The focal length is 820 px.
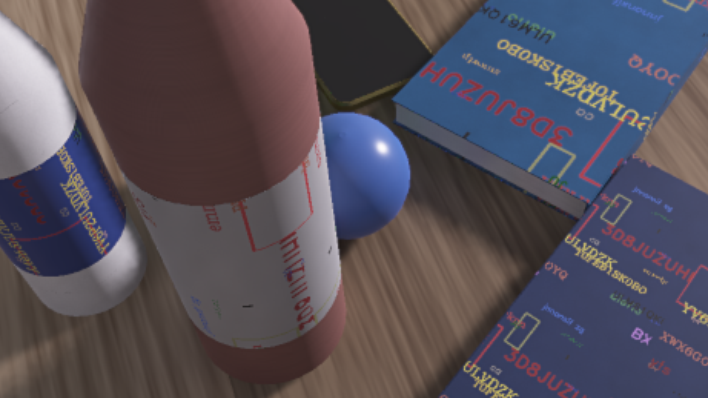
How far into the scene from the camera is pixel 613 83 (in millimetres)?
484

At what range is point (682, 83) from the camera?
0.502m

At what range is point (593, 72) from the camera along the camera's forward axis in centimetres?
49.0

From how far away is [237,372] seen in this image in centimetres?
40.0

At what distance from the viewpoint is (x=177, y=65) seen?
244mm

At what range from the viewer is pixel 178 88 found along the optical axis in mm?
248

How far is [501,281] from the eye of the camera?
43.1cm

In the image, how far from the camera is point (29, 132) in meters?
0.333

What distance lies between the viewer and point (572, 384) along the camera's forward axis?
0.372 meters
